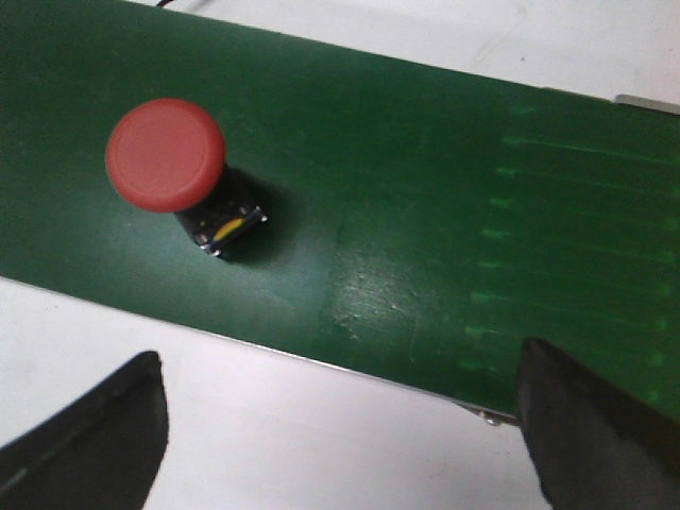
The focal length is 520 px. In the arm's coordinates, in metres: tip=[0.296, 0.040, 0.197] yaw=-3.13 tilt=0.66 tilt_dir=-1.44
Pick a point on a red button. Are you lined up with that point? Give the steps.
Red button: at (166, 149)
Spot straight below the gripper: (375, 394)
Gap right in the image ≈ -0.057 m
Gap up in the image ≈ 0.076 m
Image right, in the arm's axes = (cos(yaw), sin(yaw)) = (cos(-3.13), sin(-3.13)) = (-1.000, -0.012)
Image up, in the arm's axes = (-sin(yaw), cos(yaw)) = (0.012, -1.000)
Move = gap right · image right + gap up · image up = -0.057 · (-1.000, -0.012) + 0.076 · (0.012, -1.000) = (0.058, -0.075) m
Target = tip + move = (0.296, 0.040) + (0.058, -0.075) = (0.354, -0.035) m
Length of the move = √(0.058² + (-0.075)²) = 0.095 m
Lined up (within 0.02 m)? 0.095 ≥ 0.02, so no
